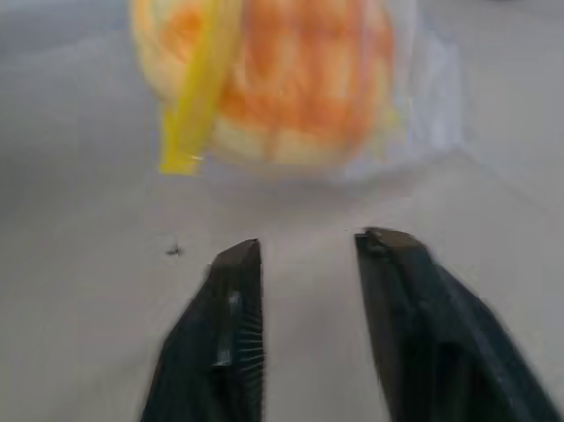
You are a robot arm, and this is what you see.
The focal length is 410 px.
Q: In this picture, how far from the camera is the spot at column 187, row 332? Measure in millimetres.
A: The camera is 68 millimetres from the spot at column 187, row 332.
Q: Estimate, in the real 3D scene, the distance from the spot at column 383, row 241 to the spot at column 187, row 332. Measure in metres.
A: It's about 0.041 metres.
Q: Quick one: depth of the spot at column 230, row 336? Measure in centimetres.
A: Its depth is about 6.6 centimetres.
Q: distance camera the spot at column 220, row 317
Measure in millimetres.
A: 69 millimetres.
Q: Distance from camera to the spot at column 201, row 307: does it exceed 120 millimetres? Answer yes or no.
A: No
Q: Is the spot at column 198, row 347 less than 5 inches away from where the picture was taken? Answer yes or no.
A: Yes
